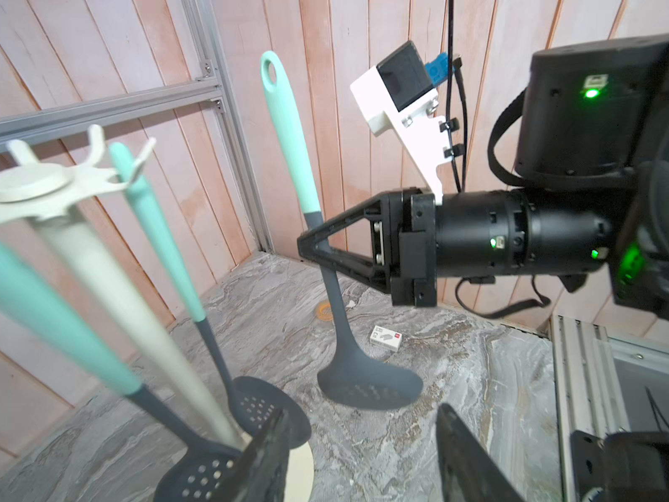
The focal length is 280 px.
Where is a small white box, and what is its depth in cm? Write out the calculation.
Position in the image: (386, 338)
Edges: (370, 333), (400, 343)
Size in pixels = √((400 - 370)² + (343 - 333)²) = 32 px
Actual size ≈ 5.8 cm
Depth = focal length · actual size / size in pixels = 280 · 5.8 / 32 = 50.8 cm
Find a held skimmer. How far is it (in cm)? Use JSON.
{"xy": [291, 143], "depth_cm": 18.8}
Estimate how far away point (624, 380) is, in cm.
46.2
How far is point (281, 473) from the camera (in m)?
0.078
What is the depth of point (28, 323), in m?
0.119
